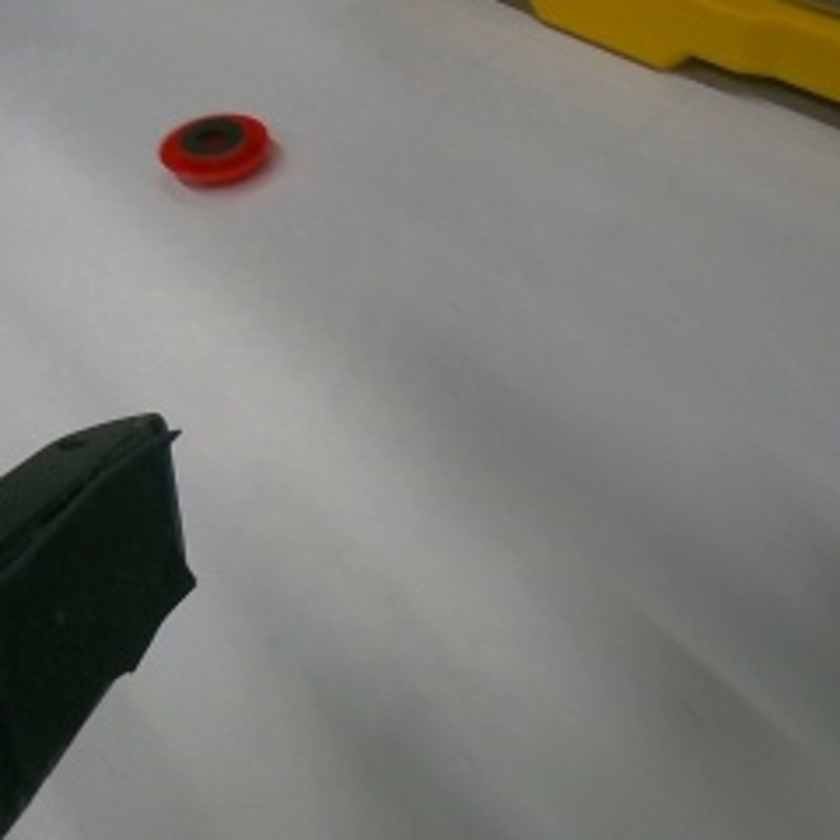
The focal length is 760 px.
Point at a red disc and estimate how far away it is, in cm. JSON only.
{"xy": [215, 148], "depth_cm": 20.1}
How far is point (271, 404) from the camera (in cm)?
15.6
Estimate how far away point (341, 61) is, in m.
0.239
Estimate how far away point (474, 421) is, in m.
0.153
